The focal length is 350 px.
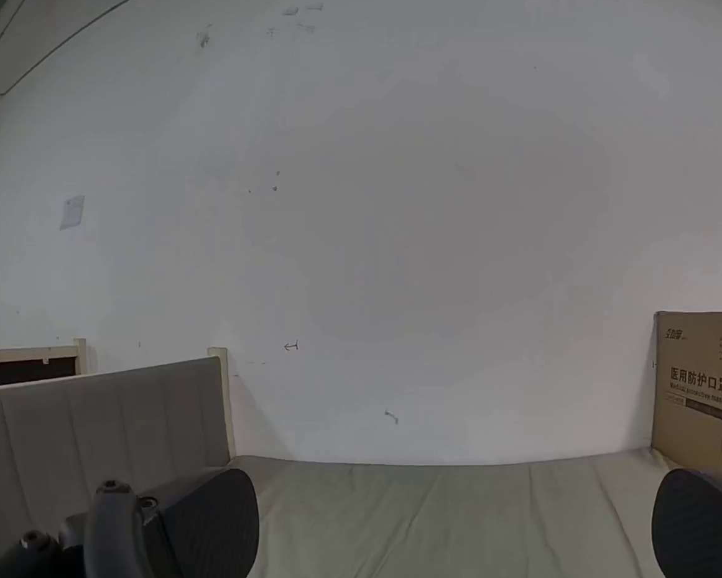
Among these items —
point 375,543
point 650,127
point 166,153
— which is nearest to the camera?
point 375,543

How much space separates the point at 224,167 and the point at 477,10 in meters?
1.197

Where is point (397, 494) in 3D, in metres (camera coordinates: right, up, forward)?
(0.071, -0.548, 0.844)

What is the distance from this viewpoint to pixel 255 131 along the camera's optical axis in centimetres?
128.8

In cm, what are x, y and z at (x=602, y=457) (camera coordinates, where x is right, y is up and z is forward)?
(75.1, -55.4, 86.3)

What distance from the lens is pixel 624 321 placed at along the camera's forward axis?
3.067ft

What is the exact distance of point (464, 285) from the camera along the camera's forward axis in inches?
42.07

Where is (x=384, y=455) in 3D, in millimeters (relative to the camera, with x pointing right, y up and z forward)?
(57, -541, 1076)

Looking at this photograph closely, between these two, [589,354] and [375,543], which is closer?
[375,543]

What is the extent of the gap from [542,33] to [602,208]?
788mm

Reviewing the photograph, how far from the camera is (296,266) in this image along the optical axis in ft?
3.924

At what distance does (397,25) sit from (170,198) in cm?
114.4

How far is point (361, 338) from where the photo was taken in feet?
3.699

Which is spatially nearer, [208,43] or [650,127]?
[650,127]

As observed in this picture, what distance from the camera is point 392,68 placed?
1.189 meters

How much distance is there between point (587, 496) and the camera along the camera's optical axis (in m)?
0.657

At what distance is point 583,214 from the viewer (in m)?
0.995

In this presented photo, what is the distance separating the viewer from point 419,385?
1.073 m

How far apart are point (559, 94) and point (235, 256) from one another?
4.319 feet

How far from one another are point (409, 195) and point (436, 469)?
0.882 metres

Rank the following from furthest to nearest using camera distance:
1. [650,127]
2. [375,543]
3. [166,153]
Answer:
1. [166,153]
2. [650,127]
3. [375,543]

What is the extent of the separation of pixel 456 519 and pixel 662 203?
1.243 meters
